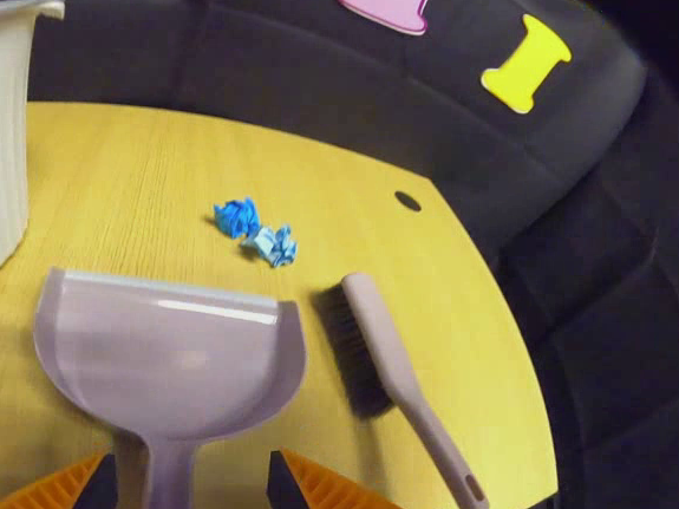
Prompt: I'm wondering how far the pale lilac plastic dustpan seen at x=171, y=364 is from the surface at x=411, y=116. A rough figure will do.
Response: 22 inches

Prompt: What's the distance to the surface at x=378, y=347 from the camera position? A rough figure will do.
Response: 11 inches

Prompt: hey which is further back, the small broom seen at x=386, y=369 or the pale lilac plastic dustpan seen at x=171, y=364
Response: The small broom

